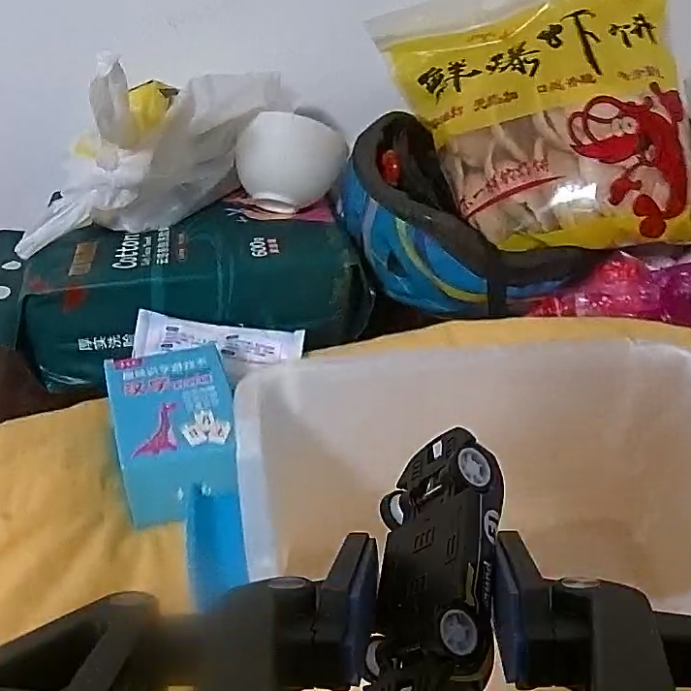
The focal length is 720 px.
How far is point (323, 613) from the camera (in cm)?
10.6
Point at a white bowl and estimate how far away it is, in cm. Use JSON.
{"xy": [291, 156], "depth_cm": 55.6}
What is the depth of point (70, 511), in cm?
40.5
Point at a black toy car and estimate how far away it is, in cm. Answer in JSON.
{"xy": [437, 573], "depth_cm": 13.4}
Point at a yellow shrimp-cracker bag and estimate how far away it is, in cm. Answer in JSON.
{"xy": [549, 127], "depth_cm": 57.2}
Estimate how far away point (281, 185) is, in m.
0.569
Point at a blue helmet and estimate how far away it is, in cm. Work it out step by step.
Location: (422, 243)
Edges: (346, 169), (533, 301)
Apparent size = √((533 - 346)² + (301 - 169)²) = 229 px
Physical size ≈ 19.4 cm
Distance from the camera = focal length · physical size / apparent size = 720 · 19.4 / 229 = 61.0 cm
